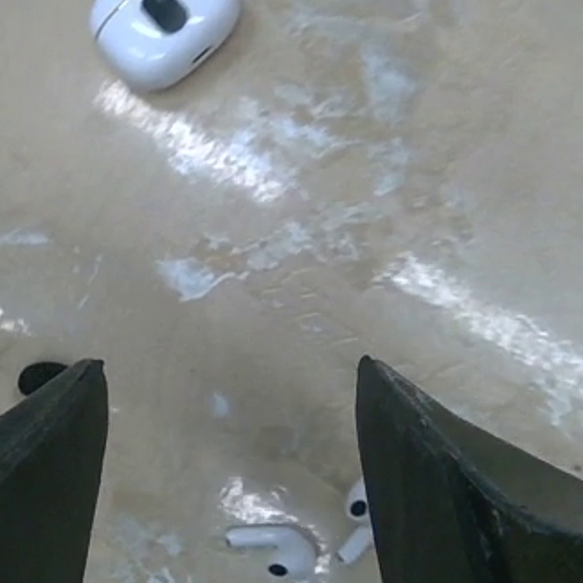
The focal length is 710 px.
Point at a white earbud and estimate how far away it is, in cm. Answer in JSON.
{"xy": [295, 553], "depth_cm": 23.1}
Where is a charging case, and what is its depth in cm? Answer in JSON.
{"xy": [168, 9], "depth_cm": 25.0}
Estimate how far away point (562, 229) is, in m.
0.238
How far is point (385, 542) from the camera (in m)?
0.119
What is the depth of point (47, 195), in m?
0.277
